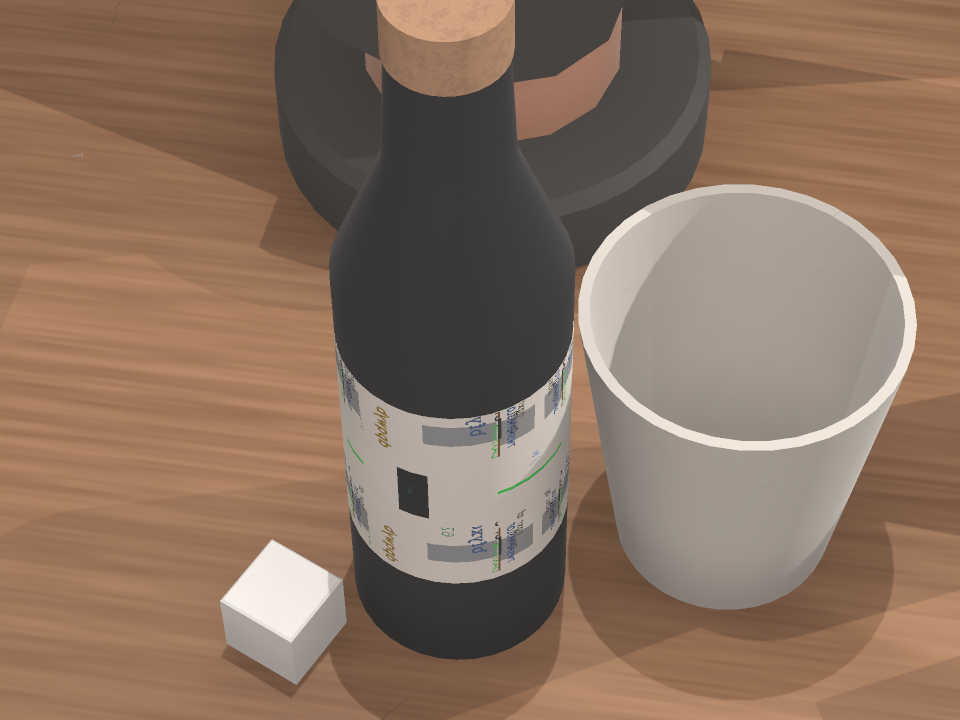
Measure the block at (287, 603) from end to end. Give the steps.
Actual size ~ 3.2 cm
Endpoints: (255, 659), (312, 562)
Size in the image = sqrt((312 - 255)**2 + (659 - 562)**2) = 113 px
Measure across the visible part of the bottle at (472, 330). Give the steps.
Actual size ~ 5.8 cm
Endpoints: (334, 330), (573, 330)
Size in the image = 573 - 334 = 239 px
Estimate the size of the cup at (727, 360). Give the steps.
Actual size ~ 11.8 cm
Endpoints: (634, 566), (803, 194)
Size in the image = sqrt((803 - 634)**2 + (566 - 194)**2) = 409 px
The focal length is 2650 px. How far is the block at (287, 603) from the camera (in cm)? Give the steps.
Depth = focal length * actual size / size in the image = 2650 * 3.2 / 113 = 75.0 cm
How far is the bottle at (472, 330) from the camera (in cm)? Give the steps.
Depth = focal length * actual size / size in the image = 2650 * 5.8 / 239 = 64.3 cm
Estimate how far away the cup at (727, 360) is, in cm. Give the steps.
Depth = focal length * actual size / size in the image = 2650 * 11.8 / 409 = 76.5 cm
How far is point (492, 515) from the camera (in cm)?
68.0
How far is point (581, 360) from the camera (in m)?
0.80
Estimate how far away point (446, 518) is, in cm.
67.9
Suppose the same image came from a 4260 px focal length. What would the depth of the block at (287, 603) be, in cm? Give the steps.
Depth = focal length * actual size / size in the image = 4260 * 3.2 / 113 = 120.6 cm
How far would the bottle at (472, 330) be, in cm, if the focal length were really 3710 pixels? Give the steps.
Depth = focal length * actual size / size in the image = 3710 * 5.8 / 239 = 90.0 cm
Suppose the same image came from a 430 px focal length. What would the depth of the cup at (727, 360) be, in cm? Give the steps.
Depth = focal length * actual size / size in the image = 430 * 11.8 / 409 = 12.4 cm
